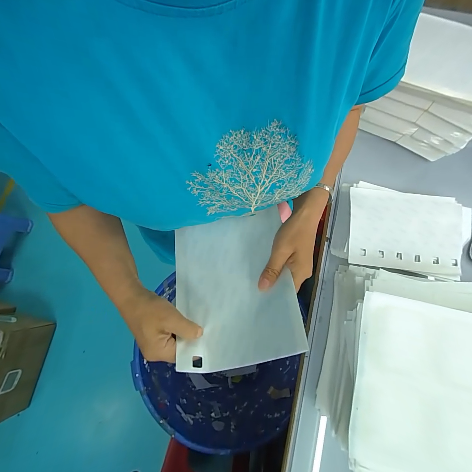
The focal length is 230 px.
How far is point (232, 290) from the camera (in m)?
0.296
